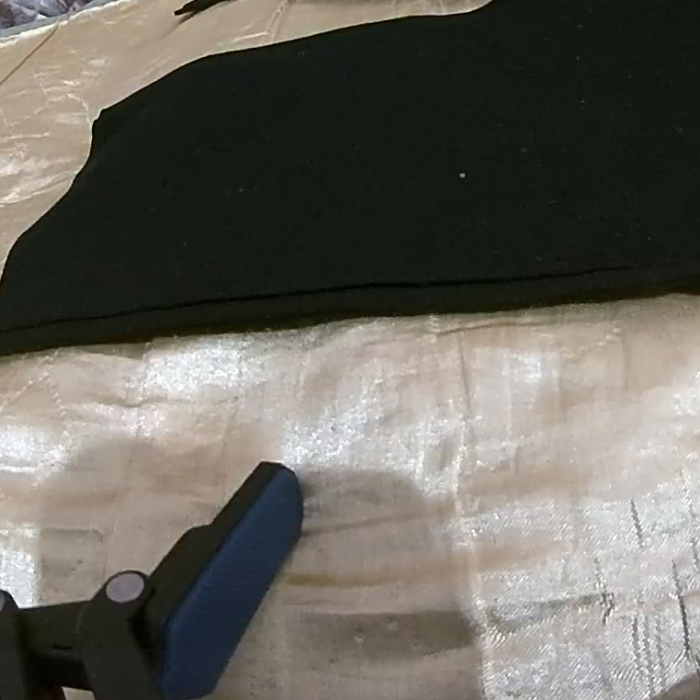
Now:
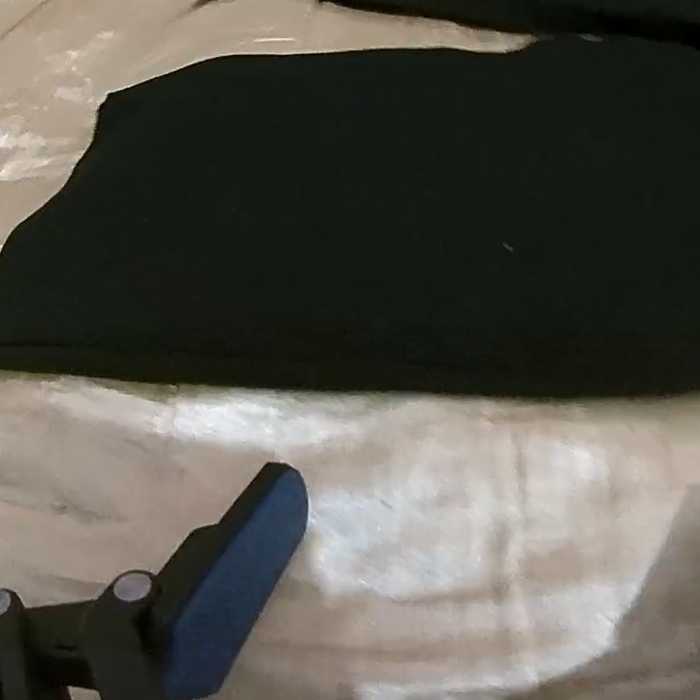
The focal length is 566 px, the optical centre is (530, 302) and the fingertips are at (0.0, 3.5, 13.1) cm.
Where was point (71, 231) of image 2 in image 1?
[71, 229]
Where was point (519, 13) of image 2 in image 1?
out of view
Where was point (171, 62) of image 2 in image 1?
[158, 73]
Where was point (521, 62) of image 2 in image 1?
[488, 17]
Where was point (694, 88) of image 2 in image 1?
[664, 15]
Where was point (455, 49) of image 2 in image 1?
[423, 15]
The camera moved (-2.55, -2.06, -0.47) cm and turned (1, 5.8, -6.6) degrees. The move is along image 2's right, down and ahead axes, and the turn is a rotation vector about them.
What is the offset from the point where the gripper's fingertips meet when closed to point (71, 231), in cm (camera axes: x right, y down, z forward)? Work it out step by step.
In image 1: (71, 229)
Lens distortion: too large to triangulate
Estimated depth ≈ 13.6 cm
Right of the camera ≈ -14.7 cm
Down from the camera ≈ -2.3 cm
Offset = (right, down, depth) - fingertips = (-14.7, -2.3, 13.6) - (0.0, 3.5, 13.1) = (-14.7, -5.8, 0.5) cm
Between the fingers? no
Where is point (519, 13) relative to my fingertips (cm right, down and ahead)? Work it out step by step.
In image 1: out of view, so can't triangulate
Estimated depth ≈ 26.8 cm
Right of the camera ≈ -0.6 cm
Down from the camera ≈ -15.1 cm
Offset = (right, down, depth) - fingertips = (-0.6, -15.1, 26.8) - (0.0, 3.5, 13.1) = (-0.6, -18.6, 13.7) cm
Between the fingers? no
